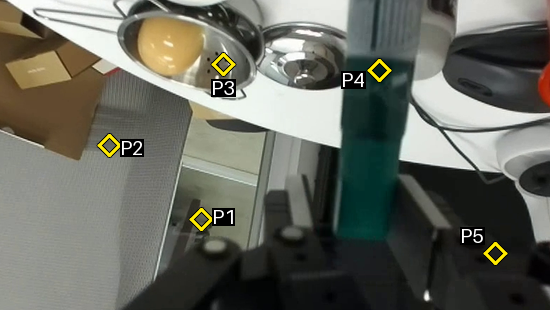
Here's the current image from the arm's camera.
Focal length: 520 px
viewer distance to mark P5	12.5 centimeters
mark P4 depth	13.9 centimeters
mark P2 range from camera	79.6 centimeters
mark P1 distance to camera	358.2 centimeters
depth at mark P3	37.5 centimeters
